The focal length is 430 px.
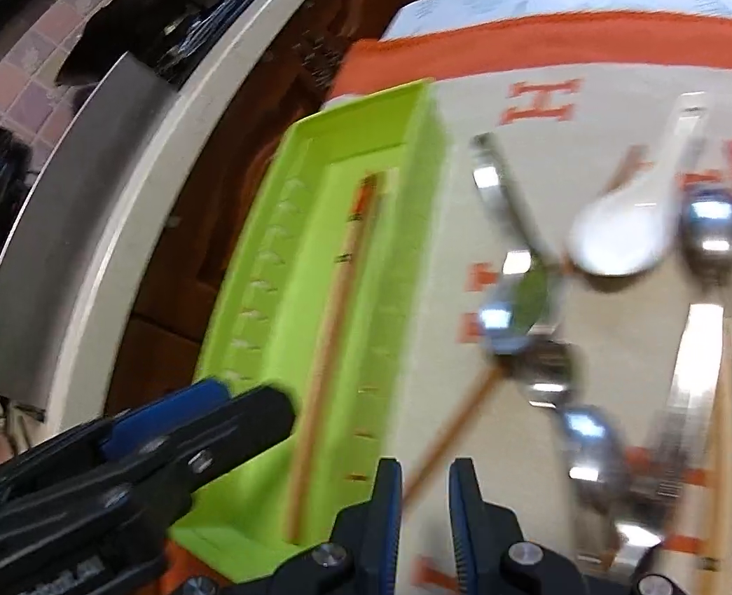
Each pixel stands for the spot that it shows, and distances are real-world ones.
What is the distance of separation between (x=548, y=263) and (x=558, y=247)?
1.8 centimetres

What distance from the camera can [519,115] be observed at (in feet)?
0.829

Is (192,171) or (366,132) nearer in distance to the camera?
(366,132)

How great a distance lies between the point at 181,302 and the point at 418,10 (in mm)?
408

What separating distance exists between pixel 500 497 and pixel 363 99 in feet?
0.836

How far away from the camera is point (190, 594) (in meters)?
0.061

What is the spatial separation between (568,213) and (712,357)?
0.344ft

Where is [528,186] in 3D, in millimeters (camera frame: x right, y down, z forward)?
(90, -66, 226)

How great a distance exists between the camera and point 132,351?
349 mm

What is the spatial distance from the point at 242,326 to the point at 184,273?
0.169 metres

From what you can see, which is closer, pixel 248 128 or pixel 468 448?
pixel 468 448

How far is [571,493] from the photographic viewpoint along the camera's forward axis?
14.8 cm

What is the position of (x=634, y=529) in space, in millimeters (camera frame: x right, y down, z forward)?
(103, 88, 124)

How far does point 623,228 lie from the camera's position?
0.571 feet

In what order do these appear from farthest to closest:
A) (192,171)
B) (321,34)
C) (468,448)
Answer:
(321,34) > (192,171) > (468,448)

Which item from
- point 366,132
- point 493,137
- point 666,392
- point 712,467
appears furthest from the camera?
point 366,132

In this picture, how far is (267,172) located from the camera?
0.483 m

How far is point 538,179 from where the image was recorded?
22.3 centimetres

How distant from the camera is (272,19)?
438 mm

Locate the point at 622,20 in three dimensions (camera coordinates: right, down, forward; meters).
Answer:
(0.187, -0.231, 0.242)

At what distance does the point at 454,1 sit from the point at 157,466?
19.46 inches

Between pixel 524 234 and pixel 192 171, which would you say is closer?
pixel 524 234

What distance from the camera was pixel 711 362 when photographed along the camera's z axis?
0.441 feet
